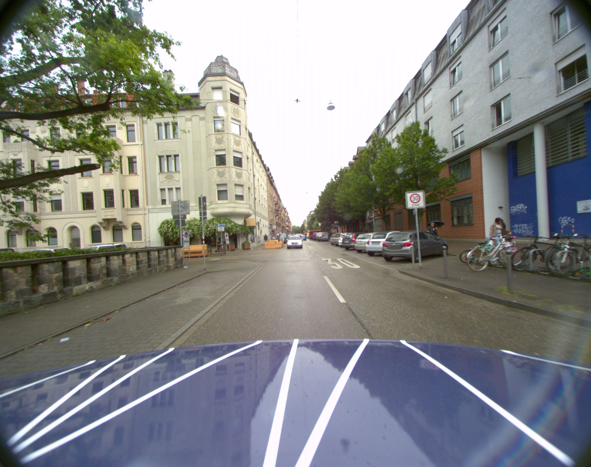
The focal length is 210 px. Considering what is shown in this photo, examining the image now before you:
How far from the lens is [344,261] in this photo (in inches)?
469

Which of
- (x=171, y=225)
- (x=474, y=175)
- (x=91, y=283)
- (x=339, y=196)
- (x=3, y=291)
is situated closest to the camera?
(x=3, y=291)

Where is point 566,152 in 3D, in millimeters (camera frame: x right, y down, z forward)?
(14690, -4517, 11276)

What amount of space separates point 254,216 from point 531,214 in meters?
26.7

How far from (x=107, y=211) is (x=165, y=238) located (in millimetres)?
6128

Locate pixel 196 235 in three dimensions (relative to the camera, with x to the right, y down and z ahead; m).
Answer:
(-10.33, -0.04, 21.37)

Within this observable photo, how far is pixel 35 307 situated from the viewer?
470cm

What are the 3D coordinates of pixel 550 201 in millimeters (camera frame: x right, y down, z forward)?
(14719, -2009, 12037)

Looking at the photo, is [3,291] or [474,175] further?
[474,175]

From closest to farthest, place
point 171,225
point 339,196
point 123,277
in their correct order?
1. point 123,277
2. point 171,225
3. point 339,196

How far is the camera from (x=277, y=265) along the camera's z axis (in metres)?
11.6

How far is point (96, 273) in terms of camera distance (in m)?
6.19

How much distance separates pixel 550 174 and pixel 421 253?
10113 mm

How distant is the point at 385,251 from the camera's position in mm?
10303

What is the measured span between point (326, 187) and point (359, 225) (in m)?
11.7

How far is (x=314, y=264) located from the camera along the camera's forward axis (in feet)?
35.6

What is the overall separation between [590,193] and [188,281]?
1891 cm

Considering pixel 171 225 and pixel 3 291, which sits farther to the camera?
pixel 171 225

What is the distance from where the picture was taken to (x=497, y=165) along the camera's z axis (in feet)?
50.7

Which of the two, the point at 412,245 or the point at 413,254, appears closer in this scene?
the point at 412,245

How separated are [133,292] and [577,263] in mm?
12542

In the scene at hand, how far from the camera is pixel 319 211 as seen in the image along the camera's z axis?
165 feet

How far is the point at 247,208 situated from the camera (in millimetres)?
23066
